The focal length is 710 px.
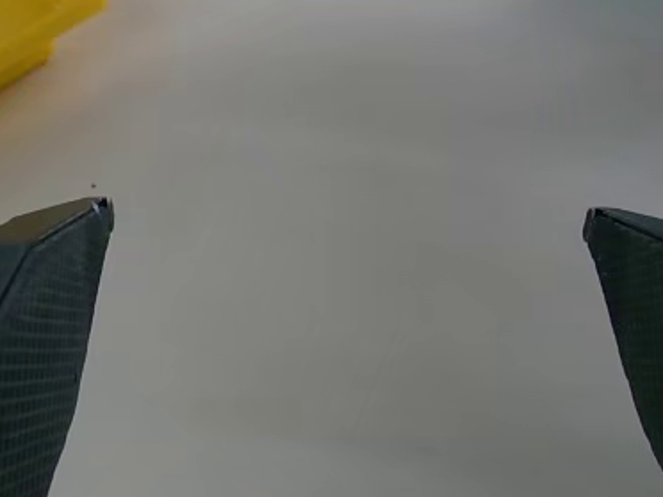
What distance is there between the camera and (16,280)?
6.8cm

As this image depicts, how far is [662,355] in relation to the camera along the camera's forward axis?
0.08 meters

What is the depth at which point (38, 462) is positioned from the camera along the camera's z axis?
0.239 ft

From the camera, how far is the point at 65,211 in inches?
3.64

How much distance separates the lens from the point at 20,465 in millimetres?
69

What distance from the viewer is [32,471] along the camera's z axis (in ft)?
0.23

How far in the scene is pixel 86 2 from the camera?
0.752 ft

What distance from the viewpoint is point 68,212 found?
88 mm
